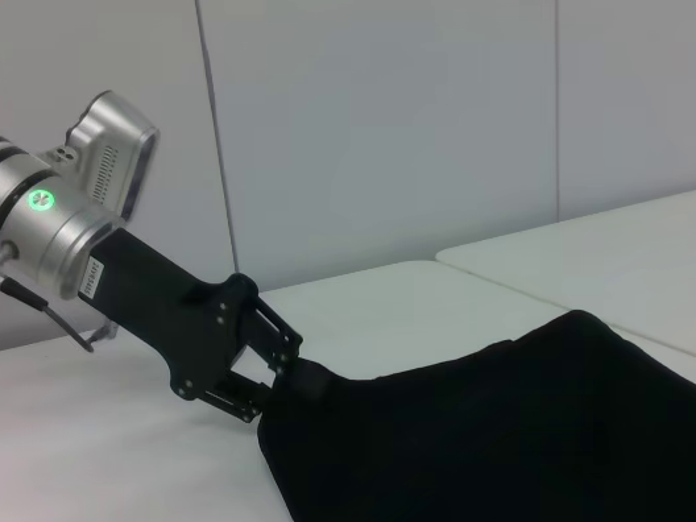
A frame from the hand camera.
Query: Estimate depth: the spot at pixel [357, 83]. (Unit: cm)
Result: 80.1 cm
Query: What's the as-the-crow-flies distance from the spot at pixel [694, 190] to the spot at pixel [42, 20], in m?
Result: 0.778 m
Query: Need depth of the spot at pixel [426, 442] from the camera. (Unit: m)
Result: 0.440 m
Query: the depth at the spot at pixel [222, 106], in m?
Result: 0.752 m
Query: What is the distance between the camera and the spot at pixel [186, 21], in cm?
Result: 72.0 cm
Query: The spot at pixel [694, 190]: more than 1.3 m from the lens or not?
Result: No
